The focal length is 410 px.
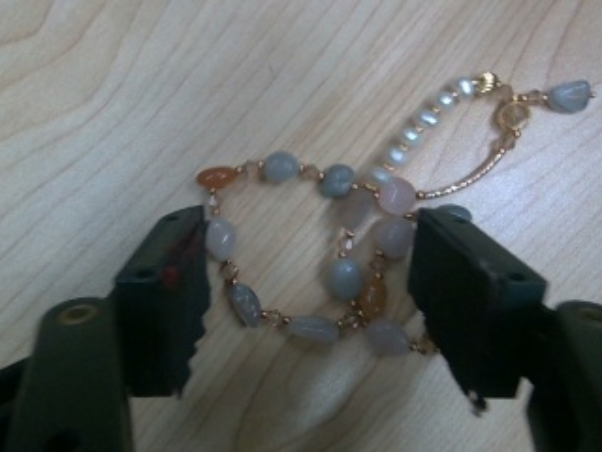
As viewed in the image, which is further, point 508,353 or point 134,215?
point 134,215

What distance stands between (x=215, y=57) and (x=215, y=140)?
0.02 meters

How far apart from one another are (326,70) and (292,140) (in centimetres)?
2.2

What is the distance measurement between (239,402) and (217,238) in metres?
0.04

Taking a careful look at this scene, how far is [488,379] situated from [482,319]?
11 mm

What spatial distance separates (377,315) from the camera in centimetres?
10.8

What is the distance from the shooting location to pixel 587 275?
113 millimetres

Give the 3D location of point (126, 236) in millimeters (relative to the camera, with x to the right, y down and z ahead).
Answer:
(-47, 3, 106)

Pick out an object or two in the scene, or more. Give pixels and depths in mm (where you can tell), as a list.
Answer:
- beaded bracelet (345, 234)
- table (15, 113): 107 mm

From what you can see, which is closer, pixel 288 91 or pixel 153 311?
pixel 153 311

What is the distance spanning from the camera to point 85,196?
10.7 cm

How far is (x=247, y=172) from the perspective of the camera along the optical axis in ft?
0.36

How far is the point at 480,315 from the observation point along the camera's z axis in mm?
71

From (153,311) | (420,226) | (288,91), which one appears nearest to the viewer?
(153,311)

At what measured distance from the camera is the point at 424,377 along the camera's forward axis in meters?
0.11

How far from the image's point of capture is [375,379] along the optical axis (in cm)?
10.7

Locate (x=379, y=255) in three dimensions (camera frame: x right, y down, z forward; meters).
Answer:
(0.020, 0.008, 0.110)

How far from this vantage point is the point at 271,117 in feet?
0.37
